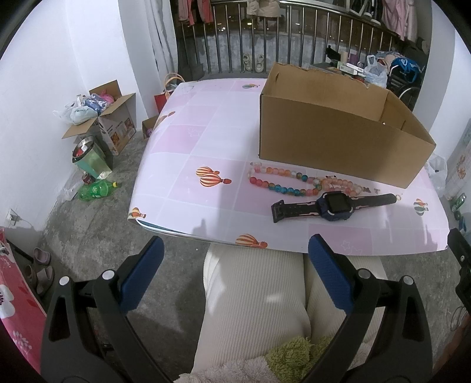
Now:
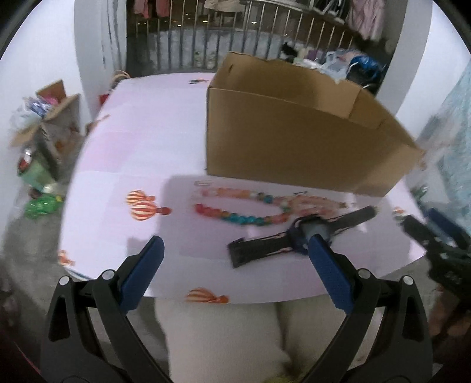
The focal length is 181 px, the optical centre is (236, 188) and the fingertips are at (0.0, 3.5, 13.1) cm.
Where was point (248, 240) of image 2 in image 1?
[286, 203]
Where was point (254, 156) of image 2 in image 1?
[295, 144]
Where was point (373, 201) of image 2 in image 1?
[395, 190]
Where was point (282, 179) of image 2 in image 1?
[316, 164]
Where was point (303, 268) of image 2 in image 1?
[326, 230]
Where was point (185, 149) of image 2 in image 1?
[242, 139]
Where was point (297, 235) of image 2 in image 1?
[324, 203]
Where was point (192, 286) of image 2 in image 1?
[241, 233]
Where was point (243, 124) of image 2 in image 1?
[286, 121]
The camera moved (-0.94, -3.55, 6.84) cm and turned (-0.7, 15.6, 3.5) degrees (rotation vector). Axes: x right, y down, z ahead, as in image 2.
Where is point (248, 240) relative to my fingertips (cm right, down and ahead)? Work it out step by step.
In image 1: (286, 203)
Lens distortion: small
Corrected for the turn = (286, 203) rotated by (0.7, -15.6, -3.5) degrees = (236, 199)
Disparity in y = 199 − 240 = -41 px
Pixels from centre = 199 − 188 = 11 px
Depth = (focal length × move down − pixels from centre × move ahead) / disparity = (181 × (-3.55) − 11 × 6.84) / (-41) = (-642.55 − 75.24) / (-41) = -717.79 / (-41) = 17.5 cm
Right of the camera ≈ 1.2 cm
Down from the camera ≈ 5.2 cm
From the fingertips = (right, down, depth) − fingertips = (1.2, 5.2, 17.5) − (0.0, 3.5, 13.1) = (1.2, 1.7, 4.4) cm
If I closed now, would that point be between the fingertips? no
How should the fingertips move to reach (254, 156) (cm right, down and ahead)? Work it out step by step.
In image 1: (295, 144)
Lens distortion: too large to triangulate
Depth ≈ 19.2 cm
Right of the camera = (x − centre x) × depth / focal length = (254 − 236) × 19.2 / 181 = 1.9 cm
Down from the camera = (y − centre y) × depth / focal length = (156 − 188) × 19.2 / 181 = -3.4 cm
From the fingertips = (right, down, depth) − fingertips = (1.9, -3.4, 19.2) − (0.0, 3.5, 13.1) = (1.9, -6.9, 6.1) cm
If I closed now, would that point be between the fingertips? no
